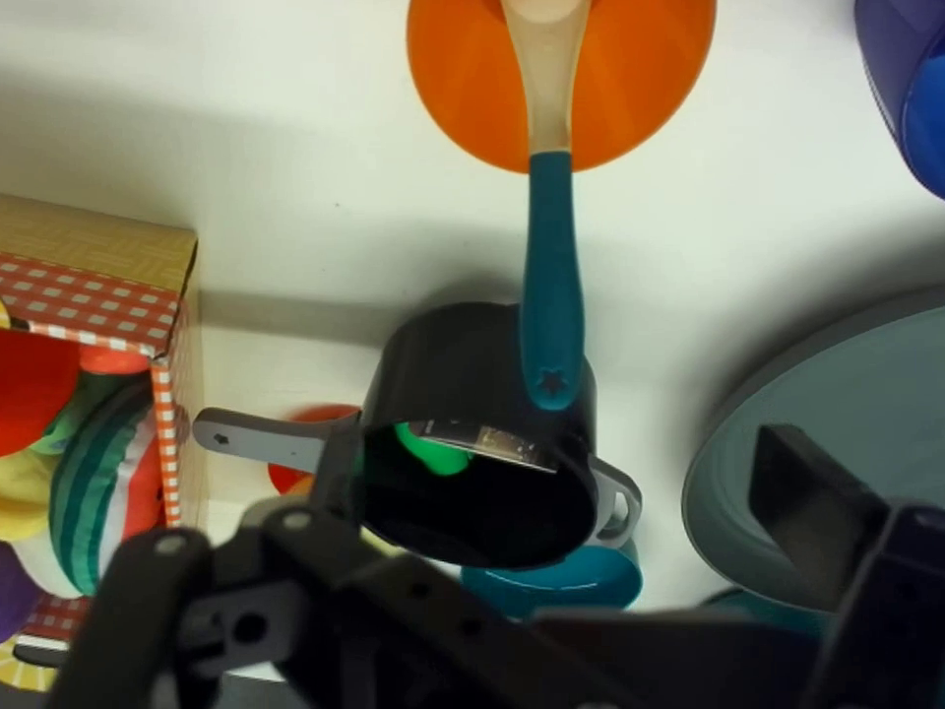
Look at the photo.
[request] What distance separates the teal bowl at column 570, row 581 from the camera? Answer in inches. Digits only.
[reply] 19.7
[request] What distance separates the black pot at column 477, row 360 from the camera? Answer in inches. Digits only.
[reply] 12.1
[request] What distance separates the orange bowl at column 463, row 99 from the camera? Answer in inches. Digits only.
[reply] 8.7
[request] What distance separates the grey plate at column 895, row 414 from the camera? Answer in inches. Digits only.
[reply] 14.5
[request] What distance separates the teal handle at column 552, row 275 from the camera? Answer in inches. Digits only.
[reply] 7.9
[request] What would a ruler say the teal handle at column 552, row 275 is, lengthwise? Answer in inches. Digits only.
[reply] 2.9
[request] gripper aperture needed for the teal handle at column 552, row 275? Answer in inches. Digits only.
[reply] 0.6
